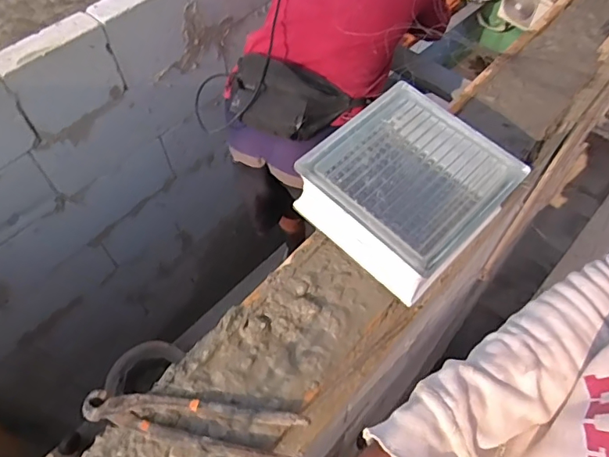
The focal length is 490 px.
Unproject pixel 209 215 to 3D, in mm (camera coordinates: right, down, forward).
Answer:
(-379, -51, 1937)

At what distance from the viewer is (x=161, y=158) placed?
155.0 cm

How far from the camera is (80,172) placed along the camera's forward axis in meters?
1.34

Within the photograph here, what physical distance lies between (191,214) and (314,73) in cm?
100.0

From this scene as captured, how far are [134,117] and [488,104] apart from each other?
987 mm

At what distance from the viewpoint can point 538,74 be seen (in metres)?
0.78

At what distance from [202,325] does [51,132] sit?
0.84 metres

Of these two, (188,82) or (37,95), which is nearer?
(37,95)

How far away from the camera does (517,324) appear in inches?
15.65

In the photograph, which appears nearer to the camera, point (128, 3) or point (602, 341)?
point (602, 341)

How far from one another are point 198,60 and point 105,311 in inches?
38.69

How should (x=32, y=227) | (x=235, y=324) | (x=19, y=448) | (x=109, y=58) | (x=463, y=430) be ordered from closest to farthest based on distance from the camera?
(x=463, y=430)
(x=235, y=324)
(x=109, y=58)
(x=32, y=227)
(x=19, y=448)

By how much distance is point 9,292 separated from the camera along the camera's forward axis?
1396 millimetres

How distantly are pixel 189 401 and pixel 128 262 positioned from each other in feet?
4.37

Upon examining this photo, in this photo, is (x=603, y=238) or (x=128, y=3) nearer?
(x=128, y=3)

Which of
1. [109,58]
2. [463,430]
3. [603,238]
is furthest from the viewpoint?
[603,238]

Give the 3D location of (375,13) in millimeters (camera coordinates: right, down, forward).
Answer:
(149, -451, 1023)

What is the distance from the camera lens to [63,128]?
47.27 inches

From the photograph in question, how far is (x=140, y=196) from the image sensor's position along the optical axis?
1592mm

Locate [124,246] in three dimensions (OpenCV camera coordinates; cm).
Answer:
(-61.1, 6.0, 165.6)

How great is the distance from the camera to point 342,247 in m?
0.58

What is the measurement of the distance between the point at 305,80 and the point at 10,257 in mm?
957

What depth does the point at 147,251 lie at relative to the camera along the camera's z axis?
1.76 metres
